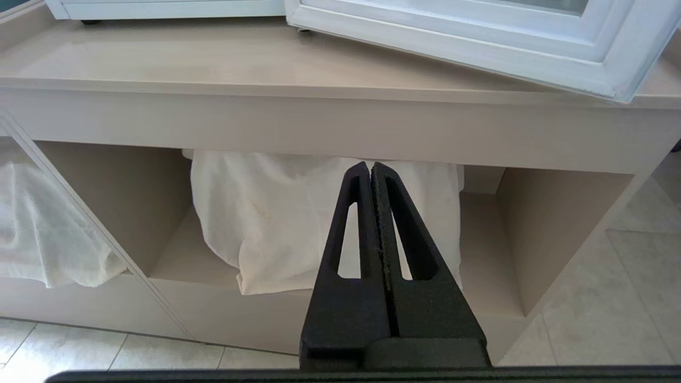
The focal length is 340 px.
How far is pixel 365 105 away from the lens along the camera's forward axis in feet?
1.271

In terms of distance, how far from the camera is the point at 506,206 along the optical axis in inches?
33.41

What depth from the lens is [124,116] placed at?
0.445 meters

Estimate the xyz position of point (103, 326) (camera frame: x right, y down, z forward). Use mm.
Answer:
(-749, 428, 1096)

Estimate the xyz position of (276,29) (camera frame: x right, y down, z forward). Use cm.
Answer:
(-8.8, -23.0, 48.6)

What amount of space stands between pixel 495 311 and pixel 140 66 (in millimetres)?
765

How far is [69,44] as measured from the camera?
18.90 inches

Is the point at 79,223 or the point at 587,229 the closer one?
the point at 587,229

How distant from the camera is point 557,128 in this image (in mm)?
382

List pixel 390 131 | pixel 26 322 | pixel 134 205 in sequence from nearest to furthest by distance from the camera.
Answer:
1. pixel 390 131
2. pixel 134 205
3. pixel 26 322

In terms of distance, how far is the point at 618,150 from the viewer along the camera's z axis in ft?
1.299

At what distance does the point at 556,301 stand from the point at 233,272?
3.369 ft

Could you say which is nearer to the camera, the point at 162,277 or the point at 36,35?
the point at 36,35

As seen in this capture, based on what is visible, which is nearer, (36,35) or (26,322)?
(36,35)

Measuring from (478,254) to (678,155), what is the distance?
1.346 metres

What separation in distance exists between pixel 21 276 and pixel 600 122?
3.889ft

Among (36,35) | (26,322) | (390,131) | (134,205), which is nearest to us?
(390,131)

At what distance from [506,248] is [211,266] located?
70.0 cm

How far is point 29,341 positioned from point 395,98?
4.715 feet

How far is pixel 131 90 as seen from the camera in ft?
1.341

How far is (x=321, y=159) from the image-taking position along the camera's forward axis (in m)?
0.602

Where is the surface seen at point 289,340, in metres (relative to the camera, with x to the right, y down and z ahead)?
(-0.138, 0.413, 0.960)

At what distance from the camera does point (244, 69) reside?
40.8cm
